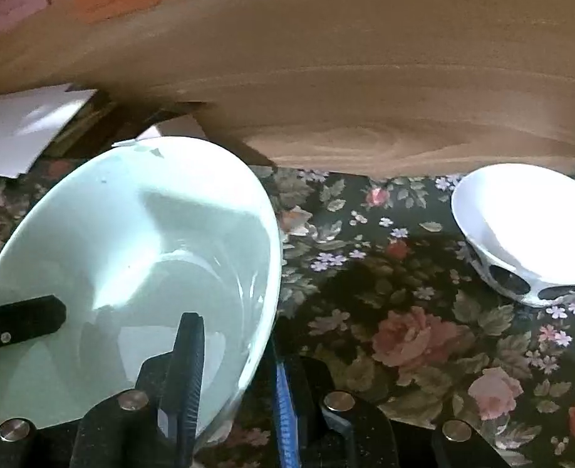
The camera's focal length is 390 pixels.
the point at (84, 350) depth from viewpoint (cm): 15.8
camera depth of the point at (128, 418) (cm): 6.7
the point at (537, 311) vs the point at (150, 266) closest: point at (150, 266)
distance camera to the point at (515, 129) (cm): 29.4
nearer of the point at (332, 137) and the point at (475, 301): point at (475, 301)
